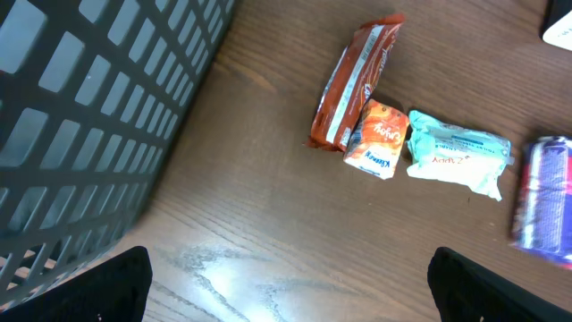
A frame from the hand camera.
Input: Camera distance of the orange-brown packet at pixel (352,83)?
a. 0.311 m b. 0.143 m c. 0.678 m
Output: a
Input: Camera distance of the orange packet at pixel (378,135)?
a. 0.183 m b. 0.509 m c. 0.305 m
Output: c
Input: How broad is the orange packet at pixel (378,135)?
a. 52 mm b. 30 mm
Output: a
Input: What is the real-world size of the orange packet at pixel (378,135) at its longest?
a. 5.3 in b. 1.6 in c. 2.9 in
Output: c
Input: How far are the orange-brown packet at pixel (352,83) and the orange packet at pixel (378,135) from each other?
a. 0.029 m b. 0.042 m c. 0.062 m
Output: c
